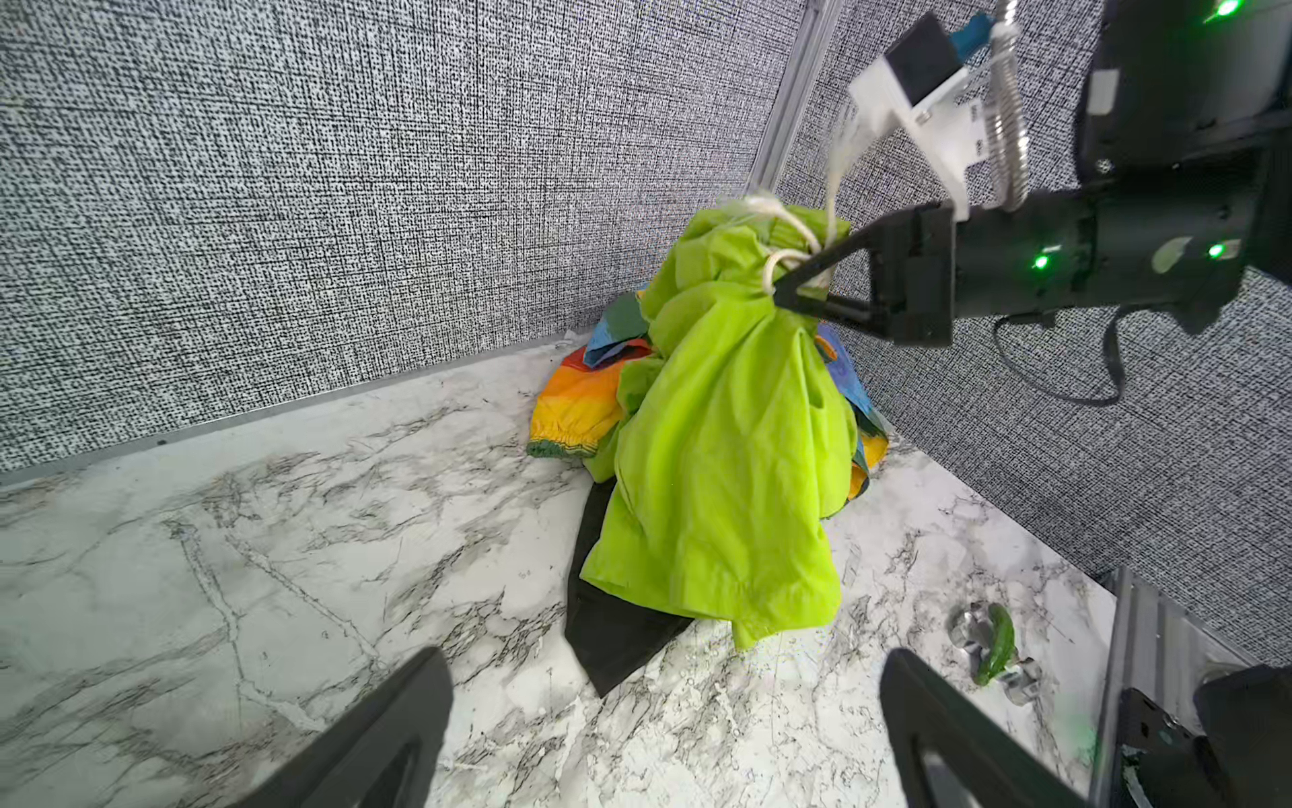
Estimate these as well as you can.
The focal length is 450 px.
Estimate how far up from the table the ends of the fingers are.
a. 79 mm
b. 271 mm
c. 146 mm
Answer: b. 271 mm
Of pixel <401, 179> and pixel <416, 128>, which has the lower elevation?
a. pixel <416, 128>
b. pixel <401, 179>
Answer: b. pixel <401, 179>
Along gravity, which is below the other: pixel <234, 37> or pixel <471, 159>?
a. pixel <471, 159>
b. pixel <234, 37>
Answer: a. pixel <471, 159>
